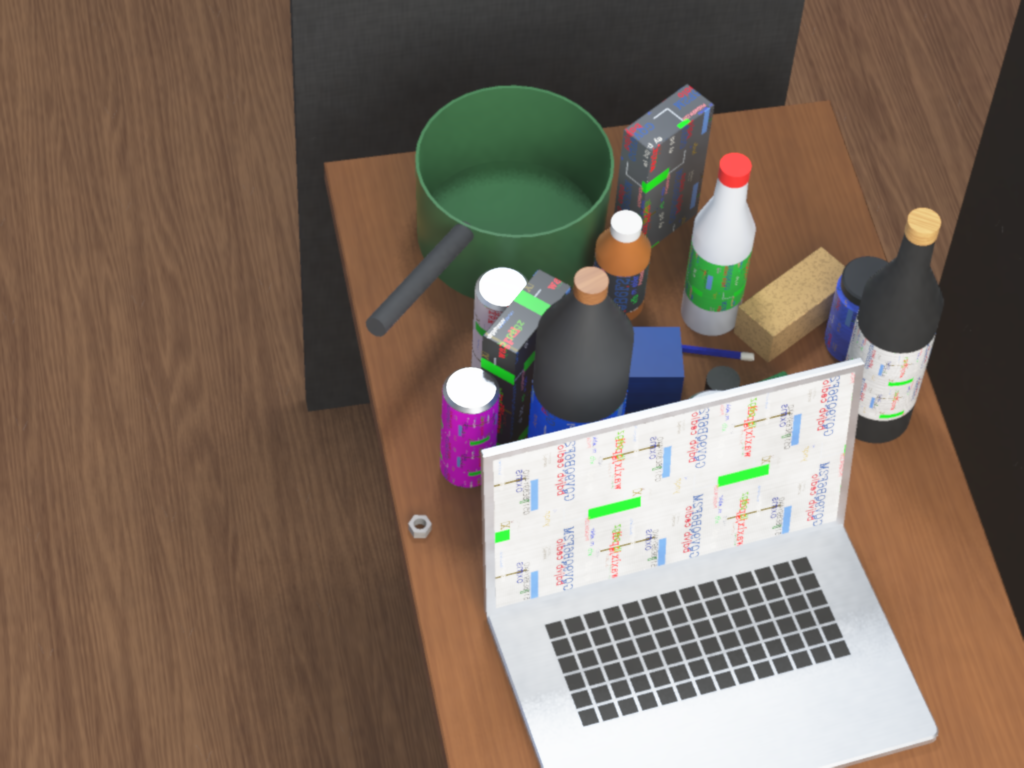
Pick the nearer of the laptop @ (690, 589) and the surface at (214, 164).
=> The laptop @ (690, 589)
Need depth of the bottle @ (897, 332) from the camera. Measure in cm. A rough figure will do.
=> ~240 centimetres
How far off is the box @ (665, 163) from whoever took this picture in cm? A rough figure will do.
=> ~257 centimetres
